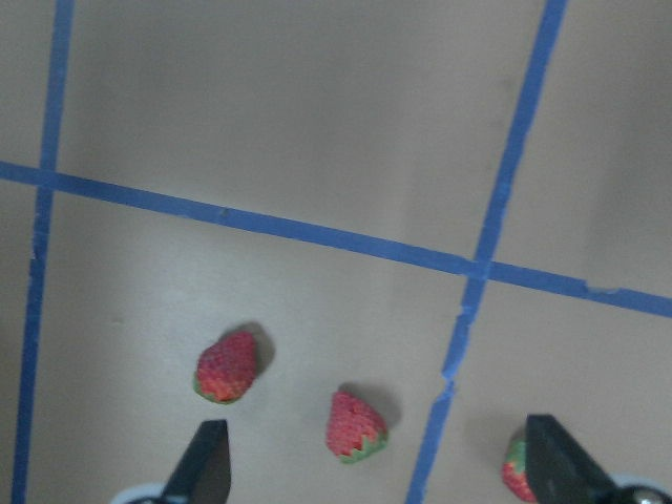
The camera's distance to point <206, 144> comes out to 253 mm.
Point <594, 400> and point <637, 326> sit about 45 mm from each other.
The Euclidean distance from point <129, 26> to point <230, 418> measures 217 mm.
